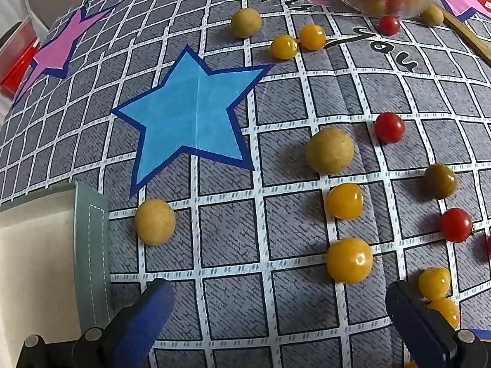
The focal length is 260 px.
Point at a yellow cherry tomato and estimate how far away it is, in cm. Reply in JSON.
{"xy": [350, 259], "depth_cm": 11.9}
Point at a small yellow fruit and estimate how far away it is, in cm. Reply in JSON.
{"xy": [155, 222], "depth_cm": 12.6}
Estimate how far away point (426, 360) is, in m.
0.066
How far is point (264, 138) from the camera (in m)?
0.156
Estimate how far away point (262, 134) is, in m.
0.157
